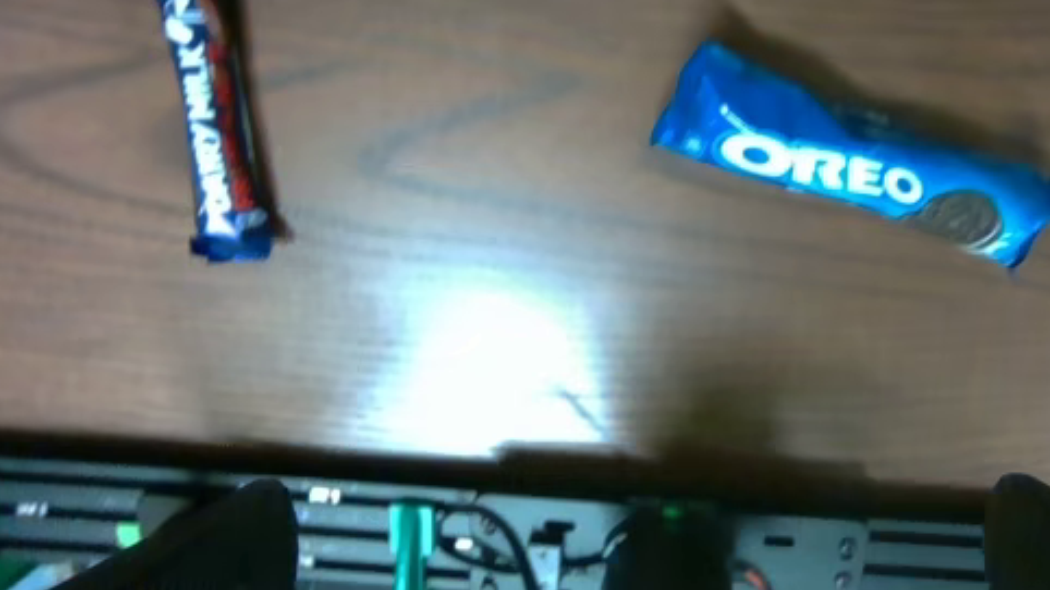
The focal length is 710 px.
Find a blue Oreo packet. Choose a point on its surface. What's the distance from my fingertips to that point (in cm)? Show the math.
Where the fingertips would meet: at (628, 532), depth ≈ 9.5 cm
Blue Oreo packet: at (746, 123), depth ≈ 29.2 cm
Forward = object depth − fingertip depth = 29.2 − 9.5 = 19.7 cm
Right of the fingertips ≈ 4.8 cm
Down from the fingertips ≈ -9.7 cm
Straight-line distance = √(forward² + right² + down²) = √(19.7² + 4.8² + (-9.7)²) = 22.5 cm
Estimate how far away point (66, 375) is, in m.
0.37
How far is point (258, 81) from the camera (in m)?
0.33
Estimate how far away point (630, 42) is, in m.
0.33
